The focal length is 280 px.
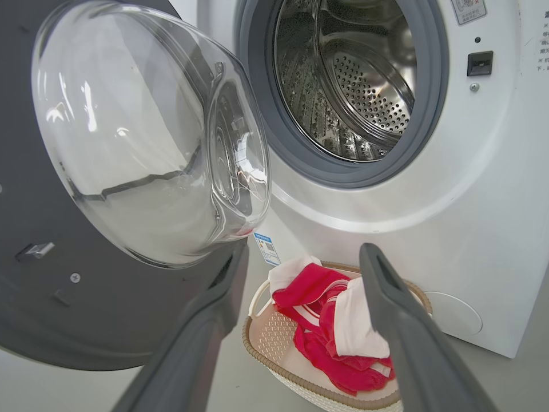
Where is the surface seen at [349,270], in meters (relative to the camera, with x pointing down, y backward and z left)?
(0.126, -0.531, -0.143)

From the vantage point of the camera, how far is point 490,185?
11.55 inches

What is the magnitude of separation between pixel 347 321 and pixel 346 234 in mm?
156

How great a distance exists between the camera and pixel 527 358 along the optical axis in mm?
413

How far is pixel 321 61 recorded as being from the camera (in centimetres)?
65.9

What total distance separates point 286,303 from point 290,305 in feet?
0.03

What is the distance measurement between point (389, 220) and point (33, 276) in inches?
16.49

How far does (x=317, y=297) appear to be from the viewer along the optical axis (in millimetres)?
498

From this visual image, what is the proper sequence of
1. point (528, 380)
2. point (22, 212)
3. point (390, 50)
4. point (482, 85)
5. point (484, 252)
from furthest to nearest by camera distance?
1. point (390, 50)
2. point (528, 380)
3. point (484, 252)
4. point (482, 85)
5. point (22, 212)

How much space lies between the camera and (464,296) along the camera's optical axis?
0.40 metres

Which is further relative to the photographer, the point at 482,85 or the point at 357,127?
the point at 357,127

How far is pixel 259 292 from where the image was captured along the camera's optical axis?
0.52 m

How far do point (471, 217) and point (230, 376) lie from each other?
20.61 inches

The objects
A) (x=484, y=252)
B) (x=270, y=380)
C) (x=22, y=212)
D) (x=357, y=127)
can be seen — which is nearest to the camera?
(x=22, y=212)

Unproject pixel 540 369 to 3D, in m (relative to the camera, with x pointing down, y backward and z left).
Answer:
(0.257, -0.395, -0.416)

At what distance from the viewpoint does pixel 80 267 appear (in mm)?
221

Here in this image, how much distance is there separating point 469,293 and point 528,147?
0.772 ft

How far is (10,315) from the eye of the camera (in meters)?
0.18

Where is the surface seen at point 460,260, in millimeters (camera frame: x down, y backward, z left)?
(76, -370, -257)

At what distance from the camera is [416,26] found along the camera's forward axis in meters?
0.27

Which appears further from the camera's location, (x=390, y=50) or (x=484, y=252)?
(x=390, y=50)

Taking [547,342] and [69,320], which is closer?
[69,320]

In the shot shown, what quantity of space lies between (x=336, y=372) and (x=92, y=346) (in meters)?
0.36
